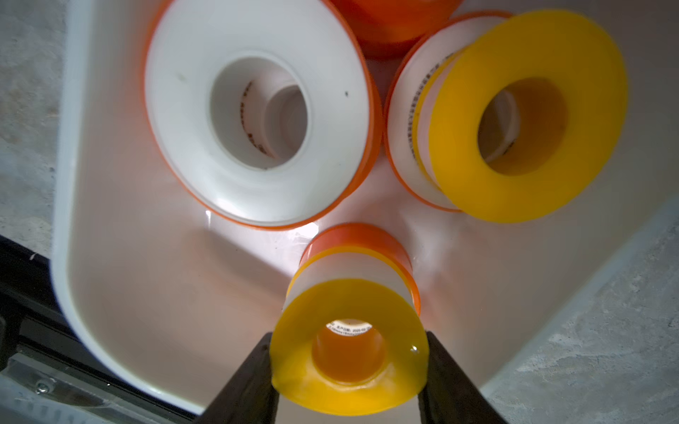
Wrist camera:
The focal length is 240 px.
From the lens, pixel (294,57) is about 7cm away.
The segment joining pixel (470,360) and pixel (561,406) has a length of 17cm.
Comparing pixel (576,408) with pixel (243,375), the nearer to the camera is pixel (243,375).
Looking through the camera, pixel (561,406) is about 20cm away.
